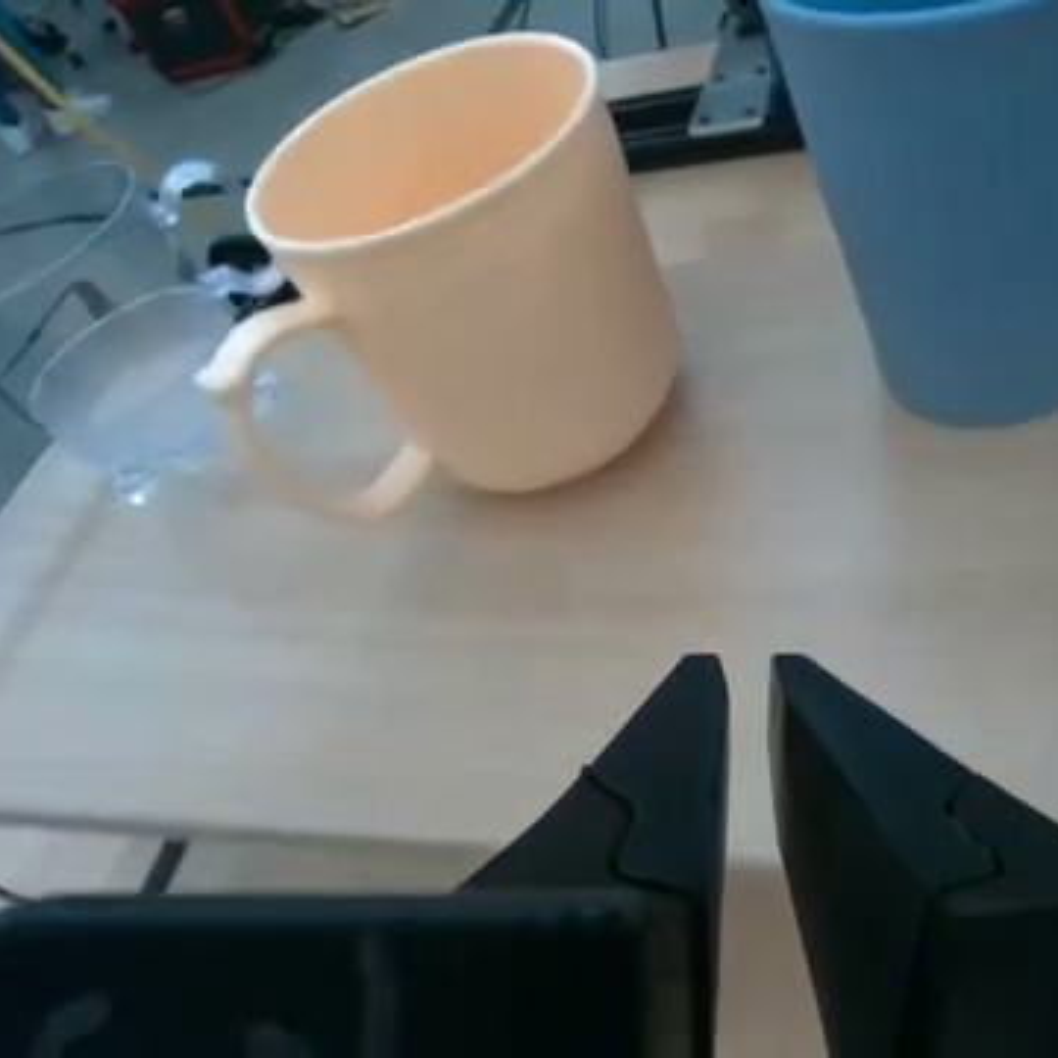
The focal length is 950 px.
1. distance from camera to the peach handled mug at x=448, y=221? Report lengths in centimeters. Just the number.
18.7
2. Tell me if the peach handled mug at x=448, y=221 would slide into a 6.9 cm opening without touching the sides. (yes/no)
No.
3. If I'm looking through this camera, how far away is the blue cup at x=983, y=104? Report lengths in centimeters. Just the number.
15.8
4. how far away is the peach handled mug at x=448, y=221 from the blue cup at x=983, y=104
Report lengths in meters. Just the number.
0.101
